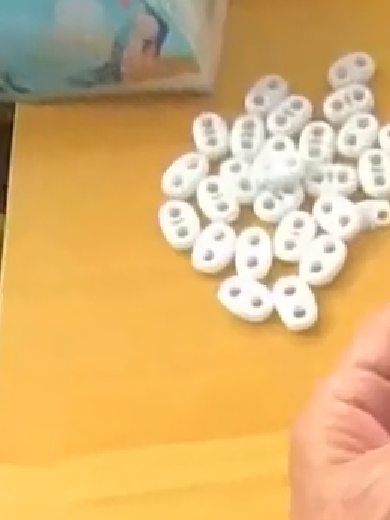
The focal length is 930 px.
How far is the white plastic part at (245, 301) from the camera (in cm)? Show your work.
Edges: (217, 298), (273, 299)
Actual size ≈ 2.2 cm
Apparent size = sqrt((273 - 217)^2 + (299 - 298)^2) = 56 px
Depth = focal length * actual size / apparent size = 930 * 2.2 / 56 = 36.5 cm
